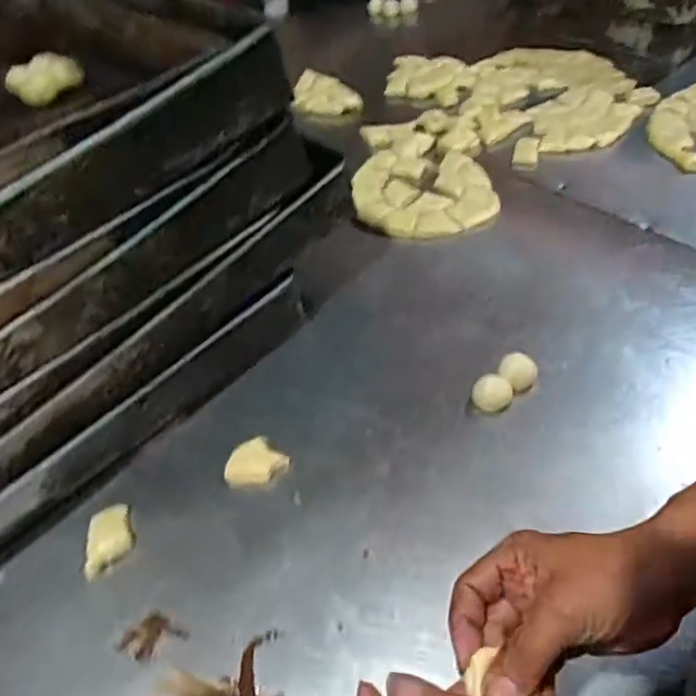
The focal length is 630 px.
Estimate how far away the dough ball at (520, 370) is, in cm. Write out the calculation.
Opposite edges: (504, 355), (532, 386)
True span ≈ 4.0 cm
Span in pixels = √((532 - 504)² + (386 - 355)²) = 42 px
Depth = focal length · true span / span in pixels = 630 · 4.0 / 42 = 60.0 cm
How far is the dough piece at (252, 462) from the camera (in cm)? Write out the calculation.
Opposite edges: (226, 462), (290, 462)
True span ≈ 5.7 cm
Span in pixels = 290 - 226 = 64 px
Depth = focal length · true span / span in pixels = 630 · 5.7 / 64 = 56.1 cm
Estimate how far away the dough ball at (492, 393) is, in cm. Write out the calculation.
Opposite edges: (471, 393), (514, 393)
True span ≈ 4.1 cm
Span in pixels = 514 - 471 = 43 px
Depth = focal length · true span / span in pixels = 630 · 4.1 / 43 = 60.1 cm
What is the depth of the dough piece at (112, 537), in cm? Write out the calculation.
Opposite edges: (126, 504), (86, 578)
True span ≈ 7.1 cm
Span in pixels = √((126 - 86)² + (578 - 504)²) = 84 px
Depth = focal length · true span / span in pixels = 630 · 7.1 / 84 = 53.2 cm
